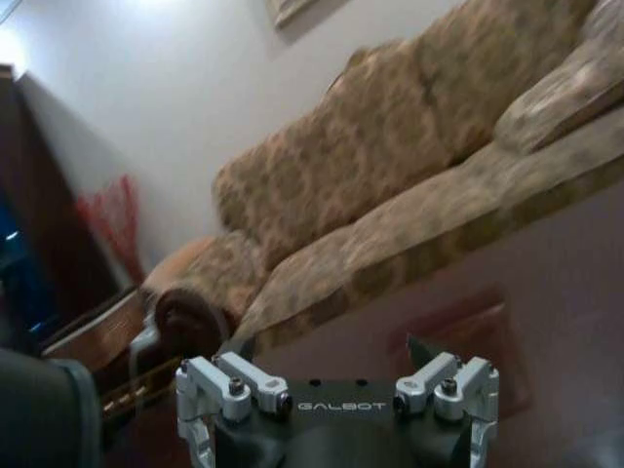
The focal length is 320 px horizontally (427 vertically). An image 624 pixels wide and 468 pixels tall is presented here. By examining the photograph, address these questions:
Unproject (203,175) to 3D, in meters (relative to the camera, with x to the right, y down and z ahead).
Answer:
(-0.765, -0.337, 2.184)

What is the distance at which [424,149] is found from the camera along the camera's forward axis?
5.121 feet

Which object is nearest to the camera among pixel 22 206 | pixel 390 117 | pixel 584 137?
pixel 584 137

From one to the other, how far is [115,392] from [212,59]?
1.558 m

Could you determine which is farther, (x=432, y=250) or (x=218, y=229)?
(x=218, y=229)

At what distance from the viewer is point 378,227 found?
1.301m

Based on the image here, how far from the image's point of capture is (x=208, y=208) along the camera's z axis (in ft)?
7.296

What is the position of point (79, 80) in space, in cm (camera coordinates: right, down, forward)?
(-163.5, -83.5, 219.1)

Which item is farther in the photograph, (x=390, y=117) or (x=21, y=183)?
(x=21, y=183)

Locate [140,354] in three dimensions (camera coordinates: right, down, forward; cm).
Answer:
(-87.6, 43.3, 159.4)

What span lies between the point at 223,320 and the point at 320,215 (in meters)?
0.661

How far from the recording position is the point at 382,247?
1141 mm

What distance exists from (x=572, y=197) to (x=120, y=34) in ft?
8.275

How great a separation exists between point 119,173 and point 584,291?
2618 mm

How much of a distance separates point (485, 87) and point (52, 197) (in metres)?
2.788

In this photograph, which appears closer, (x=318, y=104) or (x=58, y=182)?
(x=318, y=104)

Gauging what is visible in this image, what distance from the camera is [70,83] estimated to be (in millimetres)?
2208

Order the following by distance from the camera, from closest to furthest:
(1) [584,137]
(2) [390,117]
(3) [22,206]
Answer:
(1) [584,137]
(2) [390,117]
(3) [22,206]

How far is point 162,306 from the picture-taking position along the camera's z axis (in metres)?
1.379

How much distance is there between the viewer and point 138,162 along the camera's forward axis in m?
2.247

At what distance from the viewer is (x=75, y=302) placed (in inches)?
87.60

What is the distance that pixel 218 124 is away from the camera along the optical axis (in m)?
2.090

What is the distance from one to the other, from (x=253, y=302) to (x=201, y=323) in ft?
0.773
